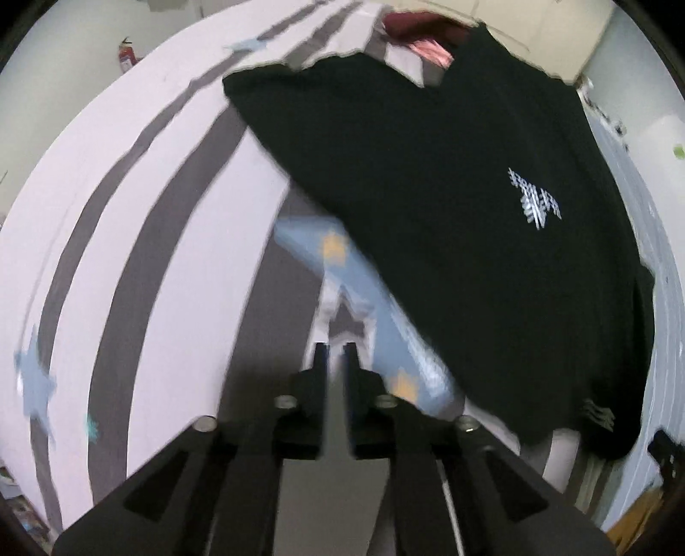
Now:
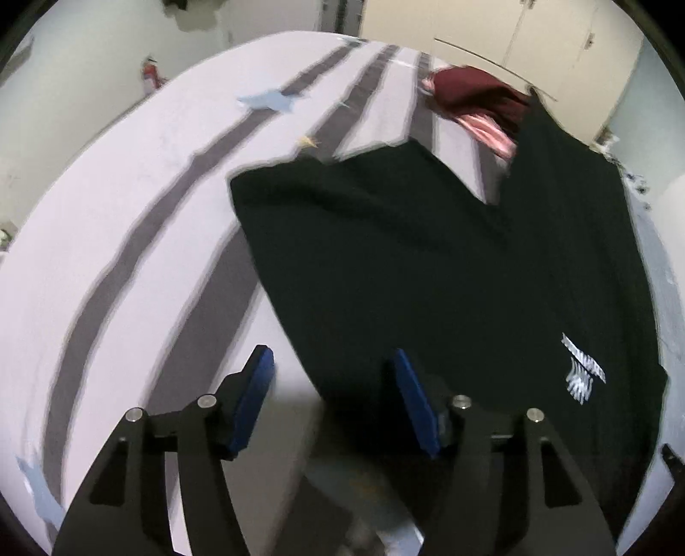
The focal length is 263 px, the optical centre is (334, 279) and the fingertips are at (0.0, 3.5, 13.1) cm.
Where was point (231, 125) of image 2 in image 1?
[219, 61]
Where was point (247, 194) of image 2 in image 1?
[236, 86]
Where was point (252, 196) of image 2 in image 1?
[240, 87]
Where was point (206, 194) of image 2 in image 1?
[204, 96]
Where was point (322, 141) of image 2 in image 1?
[290, 61]
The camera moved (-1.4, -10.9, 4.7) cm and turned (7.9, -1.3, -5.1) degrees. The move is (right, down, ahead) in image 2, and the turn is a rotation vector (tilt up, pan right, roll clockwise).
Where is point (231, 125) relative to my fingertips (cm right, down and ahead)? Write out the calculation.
Same point in image 1: (219, 61)
Lens distortion: too large to triangulate
Estimated depth ≈ 24.2 cm
Right of the camera ≈ -11.5 cm
Down from the camera ≈ -17.2 cm
Offset = (right, down, depth) - fingertips = (-11.5, -17.2, 24.2) - (0.0, 3.5, 13.1) = (-11.5, -20.7, 11.1) cm
Between the fingers? no
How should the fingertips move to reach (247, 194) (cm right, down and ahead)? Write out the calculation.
Same point in image 1: (236, 86)
Lens distortion: too large to triangulate
Estimated depth ≈ 18.0 cm
Right of the camera ≈ -6.4 cm
Down from the camera ≈ -6.2 cm
Offset = (right, down, depth) - fingertips = (-6.4, -6.2, 18.0) - (0.0, 3.5, 13.1) = (-6.4, -9.7, 4.9) cm
Between the fingers? no
